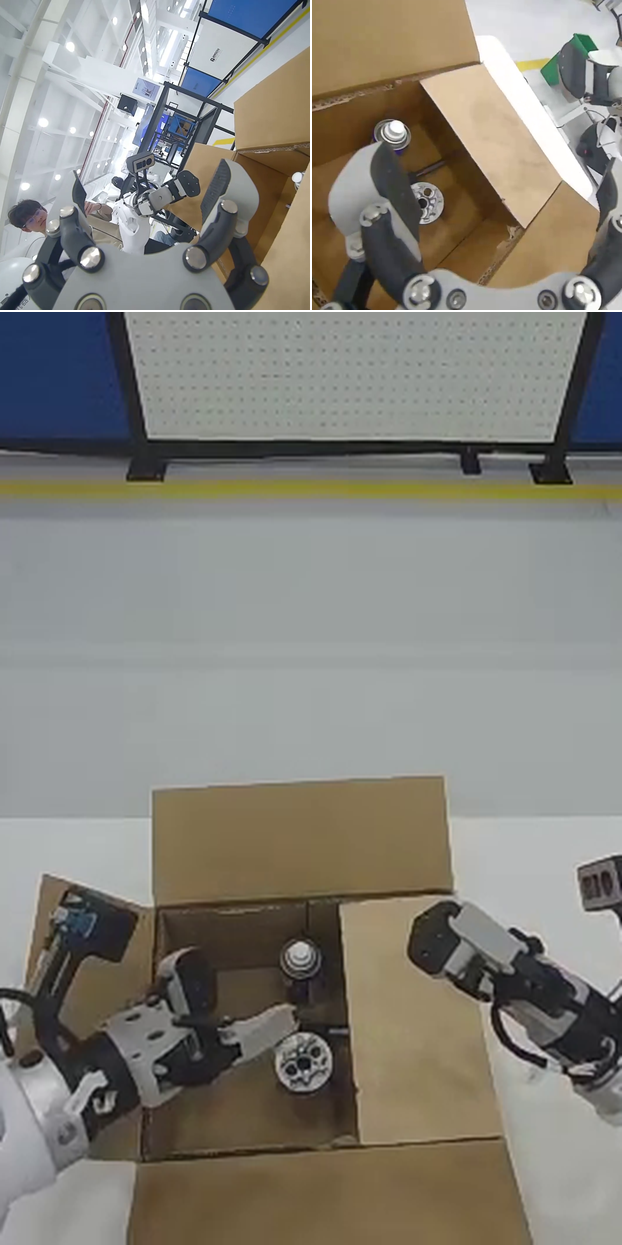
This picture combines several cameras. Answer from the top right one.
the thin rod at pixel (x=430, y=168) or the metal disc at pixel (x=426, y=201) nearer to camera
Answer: metal disc
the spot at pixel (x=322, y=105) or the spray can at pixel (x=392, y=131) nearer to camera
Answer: spot at pixel (x=322, y=105)
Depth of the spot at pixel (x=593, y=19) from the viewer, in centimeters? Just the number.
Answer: 372.0
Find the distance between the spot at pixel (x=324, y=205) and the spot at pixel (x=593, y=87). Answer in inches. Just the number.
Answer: 14.2
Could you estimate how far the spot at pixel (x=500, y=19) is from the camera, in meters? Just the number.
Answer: 2.104
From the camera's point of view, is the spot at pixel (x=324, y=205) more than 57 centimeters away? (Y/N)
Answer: N.
